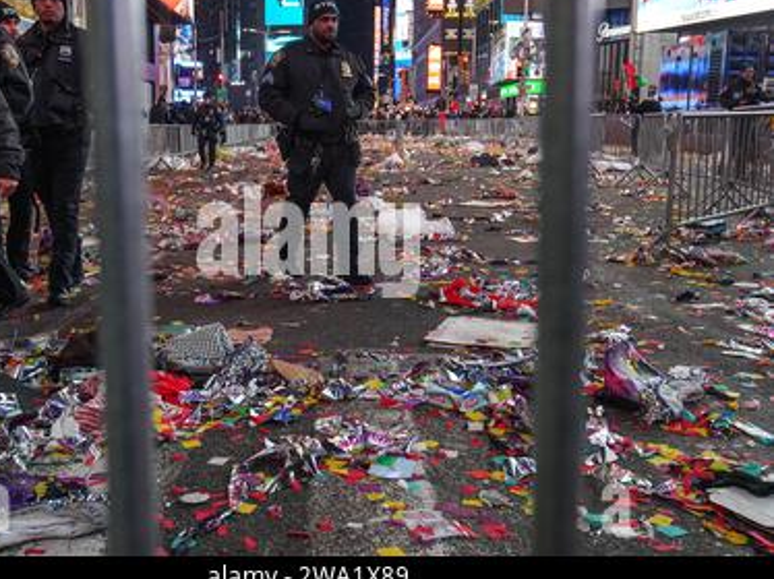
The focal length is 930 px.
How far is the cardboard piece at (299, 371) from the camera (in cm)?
450.0
